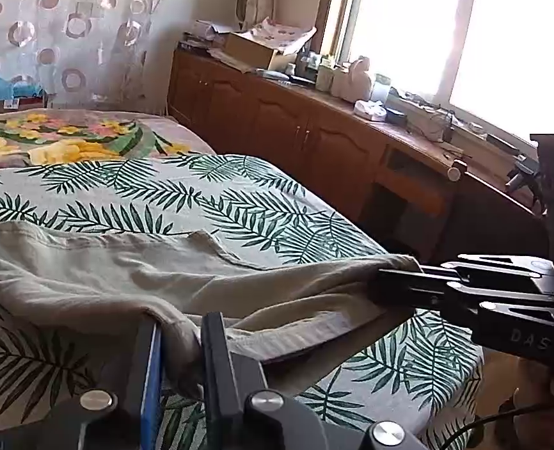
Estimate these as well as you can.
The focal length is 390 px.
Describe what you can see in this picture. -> Two black grippers are holding a grey-green piece of fabric over a surface covered with a white, green-leaf-patterned cloth, with wooden cabinets and a bright window behind.
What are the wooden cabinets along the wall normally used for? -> Storing things
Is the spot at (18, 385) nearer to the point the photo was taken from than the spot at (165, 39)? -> Yes
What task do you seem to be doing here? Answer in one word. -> Folding
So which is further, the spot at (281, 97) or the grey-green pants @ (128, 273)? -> The spot at (281, 97)
